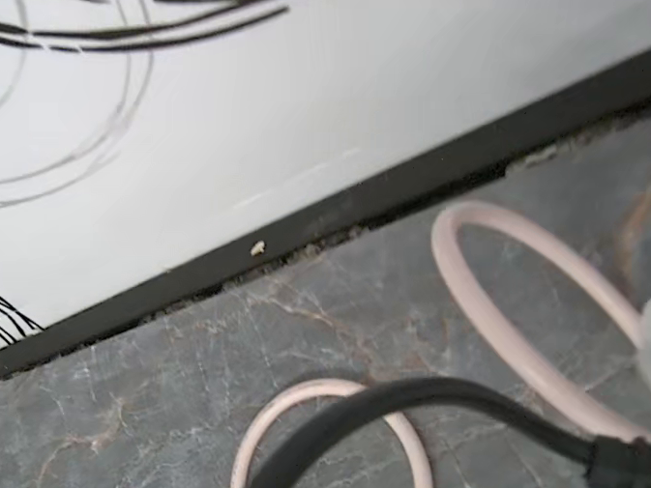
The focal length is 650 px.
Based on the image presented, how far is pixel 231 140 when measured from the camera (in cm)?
33.0

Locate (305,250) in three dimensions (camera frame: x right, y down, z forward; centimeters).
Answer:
(-1.4, 0.5, 36.1)

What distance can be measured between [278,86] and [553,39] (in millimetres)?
115

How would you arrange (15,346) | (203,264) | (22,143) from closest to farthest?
(22,143), (203,264), (15,346)

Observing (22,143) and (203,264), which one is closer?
(22,143)

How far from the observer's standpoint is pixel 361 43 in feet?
0.976

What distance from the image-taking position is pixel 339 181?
368 millimetres

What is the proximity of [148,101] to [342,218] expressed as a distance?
4.72 inches

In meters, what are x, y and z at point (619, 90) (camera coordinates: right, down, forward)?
(0.118, -0.058, 0.328)

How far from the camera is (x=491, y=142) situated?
34.3 cm

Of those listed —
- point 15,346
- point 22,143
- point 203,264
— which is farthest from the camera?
point 15,346

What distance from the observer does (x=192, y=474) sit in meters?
0.327

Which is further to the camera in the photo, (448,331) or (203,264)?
(203,264)

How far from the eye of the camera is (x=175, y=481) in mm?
330

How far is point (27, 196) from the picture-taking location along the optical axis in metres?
0.334

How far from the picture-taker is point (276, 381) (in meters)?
0.328

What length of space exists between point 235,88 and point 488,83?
11.4 cm

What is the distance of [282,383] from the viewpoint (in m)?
0.325

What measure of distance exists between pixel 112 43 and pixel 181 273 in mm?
162

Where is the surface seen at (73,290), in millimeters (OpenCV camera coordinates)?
(-172, 28, 415)

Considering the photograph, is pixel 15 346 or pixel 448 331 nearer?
pixel 448 331

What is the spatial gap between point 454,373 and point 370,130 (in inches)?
4.66
